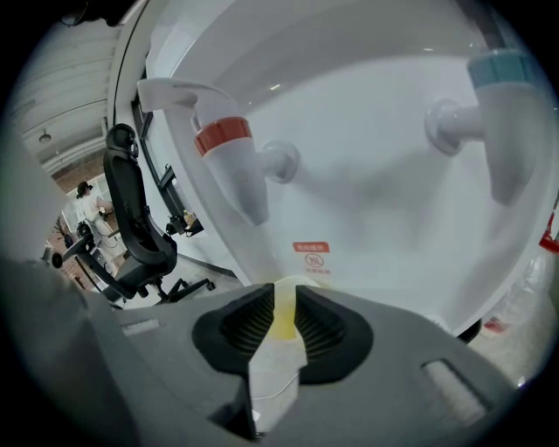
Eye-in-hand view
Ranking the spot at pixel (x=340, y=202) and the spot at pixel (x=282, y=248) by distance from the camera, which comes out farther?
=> Of the spot at pixel (x=340, y=202) and the spot at pixel (x=282, y=248), the more remote from the camera is the spot at pixel (x=282, y=248).
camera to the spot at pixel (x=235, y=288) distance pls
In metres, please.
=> Judging by eye, the spot at pixel (x=235, y=288) is 0.85 m from the camera.
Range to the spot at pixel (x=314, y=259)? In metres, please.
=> From the lens, the spot at pixel (x=314, y=259) is about 0.12 m away.
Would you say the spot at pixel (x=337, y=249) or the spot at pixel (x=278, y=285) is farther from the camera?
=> When the spot at pixel (x=337, y=249) and the spot at pixel (x=278, y=285) are compared by camera distance, the farther is the spot at pixel (x=278, y=285).
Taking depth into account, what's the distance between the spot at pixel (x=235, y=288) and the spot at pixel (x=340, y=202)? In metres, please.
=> The 3D distance between the spot at pixel (x=235, y=288) and the spot at pixel (x=340, y=202) comes to 0.99 m.
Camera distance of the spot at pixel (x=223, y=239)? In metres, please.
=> The spot at pixel (x=223, y=239) lies at roughly 0.12 m from the camera.
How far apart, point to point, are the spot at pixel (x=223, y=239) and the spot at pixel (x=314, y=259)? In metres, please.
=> The distance of the spot at pixel (x=223, y=239) from the spot at pixel (x=314, y=259) is about 0.09 m.
